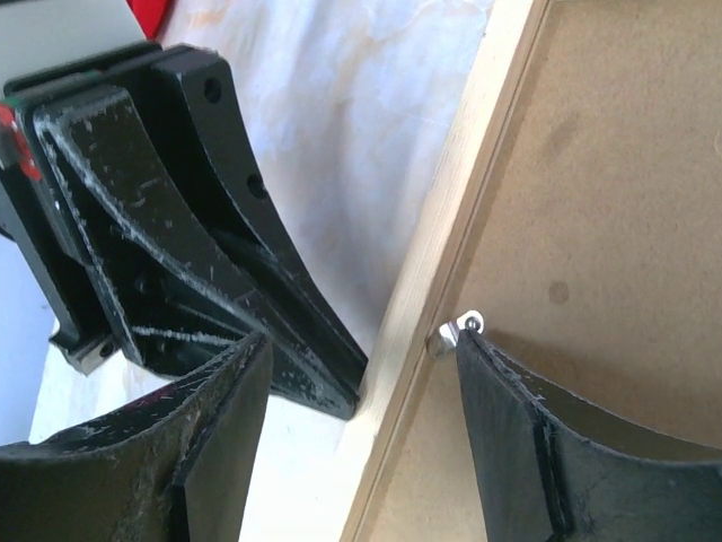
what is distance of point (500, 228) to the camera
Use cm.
Approximately 14.8 centimetres.

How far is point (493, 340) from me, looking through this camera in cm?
Approximately 14.5 centimetres.

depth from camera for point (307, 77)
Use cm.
Approximately 24.8 centimetres.

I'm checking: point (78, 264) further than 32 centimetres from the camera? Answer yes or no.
No.

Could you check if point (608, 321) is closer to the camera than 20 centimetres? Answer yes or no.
Yes.

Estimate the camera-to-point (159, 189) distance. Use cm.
Approximately 13.7 centimetres.

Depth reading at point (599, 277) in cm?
Approximately 12.5 centimetres.

